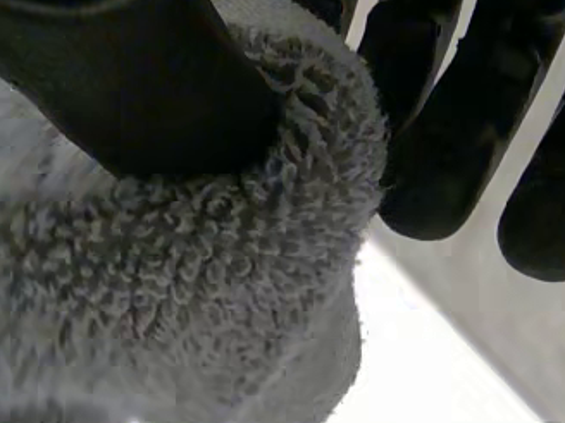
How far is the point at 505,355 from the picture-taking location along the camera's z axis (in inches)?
26.48

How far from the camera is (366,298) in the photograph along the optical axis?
25.20 inches

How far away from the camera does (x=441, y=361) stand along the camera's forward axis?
24.88 inches

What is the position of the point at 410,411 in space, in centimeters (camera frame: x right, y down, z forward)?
(10.6, 16.6, 54.4)

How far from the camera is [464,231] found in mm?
702

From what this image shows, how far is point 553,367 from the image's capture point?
2.106 feet

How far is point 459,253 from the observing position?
70.5 centimetres

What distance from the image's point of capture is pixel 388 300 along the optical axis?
671 mm

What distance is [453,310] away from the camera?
0.707m

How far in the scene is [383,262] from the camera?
72.6 cm
